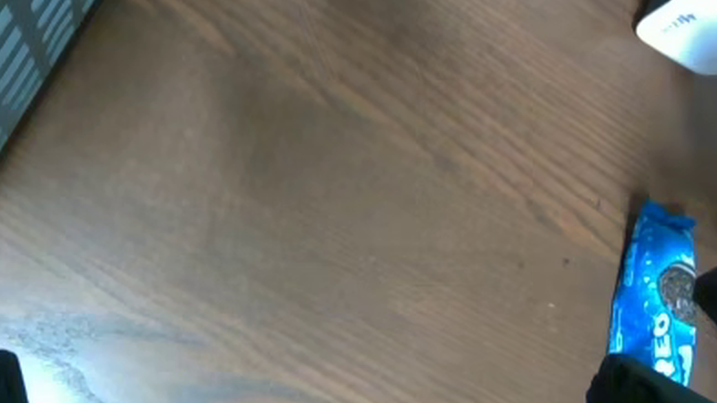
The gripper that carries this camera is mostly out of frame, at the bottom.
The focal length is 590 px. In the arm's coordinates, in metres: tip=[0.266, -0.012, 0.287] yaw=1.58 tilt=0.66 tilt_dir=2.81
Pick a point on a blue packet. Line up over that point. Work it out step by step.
Blue packet: at (654, 309)
Spot straight below the gripper: (183, 297)
Offset right in the image ≈ 0.333 m
Offset up in the image ≈ -0.007 m
Image right, in the arm's axes = (cos(yaw), sin(yaw)) = (cos(1.58), sin(1.58)) = (-0.009, 1.000)
Image up, in the arm's axes = (-sin(yaw), cos(yaw)) = (-1.000, -0.009)
Move = offset right × image right + offset up × image up = 0.333 × (-0.009, 1.000) + (-0.007) × (-1.000, -0.009) = (0.004, 0.333) m
Target = tip + move = (0.266, -0.012) + (0.004, 0.333) = (0.270, 0.321) m
Length of the move = √(0.004² + 0.333²) = 0.333 m
Already lined up (within 0.02 m)? 0.333 ≥ 0.02, so no
